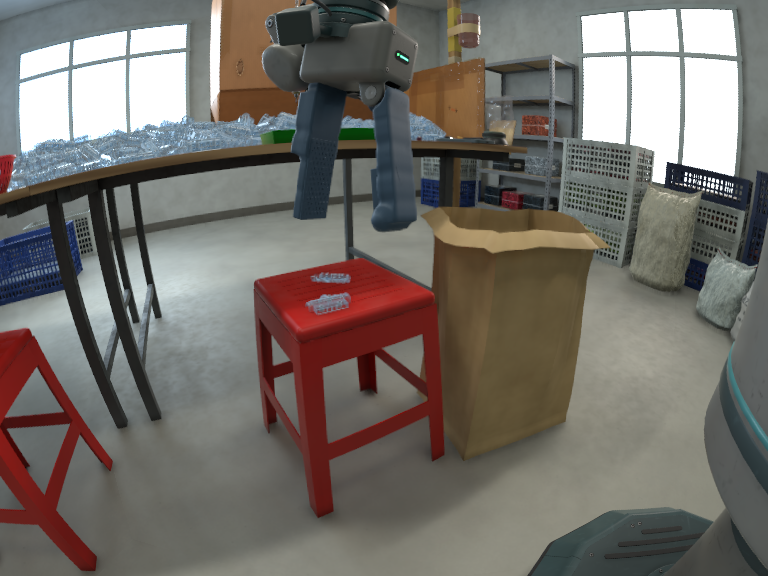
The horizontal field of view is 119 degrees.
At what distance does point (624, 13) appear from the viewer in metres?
2.208

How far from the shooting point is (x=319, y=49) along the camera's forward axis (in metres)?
0.241

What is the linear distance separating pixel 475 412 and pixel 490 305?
0.264m

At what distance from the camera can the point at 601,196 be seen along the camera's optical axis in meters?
2.313

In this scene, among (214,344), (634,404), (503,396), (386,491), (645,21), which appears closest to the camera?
(386,491)

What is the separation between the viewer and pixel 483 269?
735 millimetres

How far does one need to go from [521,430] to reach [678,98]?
3.124m

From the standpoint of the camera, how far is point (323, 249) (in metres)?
2.637

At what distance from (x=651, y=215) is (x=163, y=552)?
8.773 feet

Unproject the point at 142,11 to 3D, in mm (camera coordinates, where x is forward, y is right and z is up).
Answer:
(2560, -2560, 2931)

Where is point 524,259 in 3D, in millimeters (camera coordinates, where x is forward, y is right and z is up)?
(691, 275, 56)

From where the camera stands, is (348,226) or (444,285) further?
(348,226)

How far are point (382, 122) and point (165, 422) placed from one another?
43.33 inches

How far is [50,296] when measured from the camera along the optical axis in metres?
1.832

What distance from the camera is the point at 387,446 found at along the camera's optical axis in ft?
2.999

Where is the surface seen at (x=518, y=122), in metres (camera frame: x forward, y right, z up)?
(3.750, 1.531, 1.884)

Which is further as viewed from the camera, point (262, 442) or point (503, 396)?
point (262, 442)

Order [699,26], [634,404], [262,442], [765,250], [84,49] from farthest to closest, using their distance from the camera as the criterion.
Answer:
[84,49] → [699,26] → [634,404] → [262,442] → [765,250]

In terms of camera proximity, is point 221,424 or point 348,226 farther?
point 348,226

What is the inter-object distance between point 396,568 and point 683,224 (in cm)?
225.7

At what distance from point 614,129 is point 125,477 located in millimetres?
4005

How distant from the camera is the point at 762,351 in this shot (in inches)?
6.36

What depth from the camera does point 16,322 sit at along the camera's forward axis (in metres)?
1.457
